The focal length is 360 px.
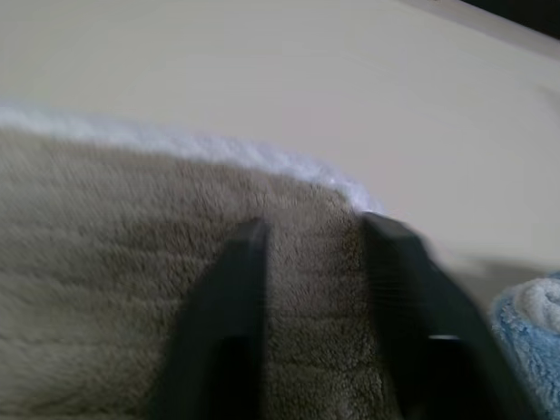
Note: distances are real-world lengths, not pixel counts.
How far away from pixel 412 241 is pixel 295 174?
4.5cm

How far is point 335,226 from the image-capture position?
0.105 meters

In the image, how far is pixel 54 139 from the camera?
0.096 m

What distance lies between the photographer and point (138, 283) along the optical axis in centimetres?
8.4

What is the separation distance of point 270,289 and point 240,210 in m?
0.025

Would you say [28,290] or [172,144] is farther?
[172,144]

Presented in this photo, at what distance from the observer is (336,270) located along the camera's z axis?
3.84 inches

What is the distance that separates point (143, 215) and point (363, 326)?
6.2 centimetres

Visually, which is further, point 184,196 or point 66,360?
point 184,196

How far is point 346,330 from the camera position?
89 mm

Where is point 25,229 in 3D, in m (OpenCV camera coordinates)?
(-0.059, 0.005, 0.083)

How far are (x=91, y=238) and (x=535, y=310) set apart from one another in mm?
112

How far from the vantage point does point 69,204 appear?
8.9 centimetres

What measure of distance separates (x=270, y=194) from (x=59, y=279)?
0.188 feet

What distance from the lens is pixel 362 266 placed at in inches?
3.83

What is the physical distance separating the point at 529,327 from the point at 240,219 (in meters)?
0.079

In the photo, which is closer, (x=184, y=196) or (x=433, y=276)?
(x=433, y=276)

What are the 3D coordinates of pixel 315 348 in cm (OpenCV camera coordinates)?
(0.8, 3.3, 8.5)

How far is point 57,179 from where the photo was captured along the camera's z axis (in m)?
0.091

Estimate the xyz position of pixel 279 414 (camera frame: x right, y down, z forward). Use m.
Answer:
(0.000, 0.043, 0.074)

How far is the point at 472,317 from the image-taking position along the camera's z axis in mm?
65
